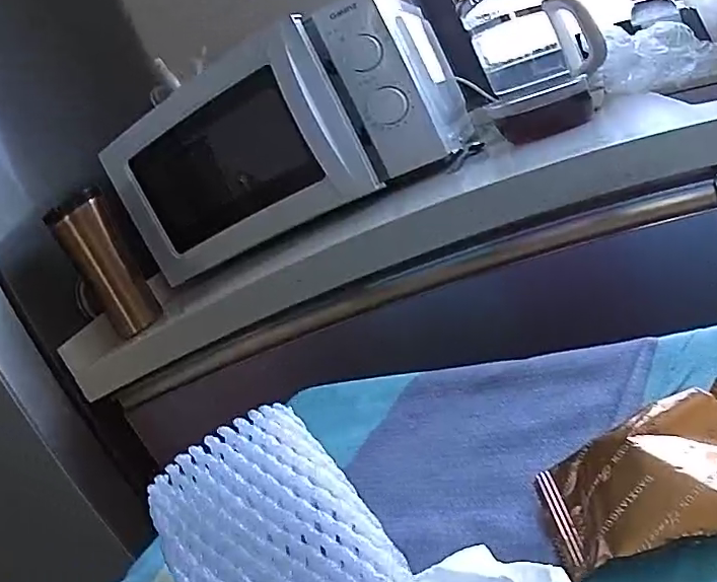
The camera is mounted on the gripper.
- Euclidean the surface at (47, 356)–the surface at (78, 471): 6.2 inches
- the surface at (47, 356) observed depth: 29.6 inches
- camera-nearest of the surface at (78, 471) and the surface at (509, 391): The surface at (509, 391)
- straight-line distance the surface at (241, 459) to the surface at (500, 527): 4.4 inches
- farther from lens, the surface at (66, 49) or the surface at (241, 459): The surface at (66, 49)
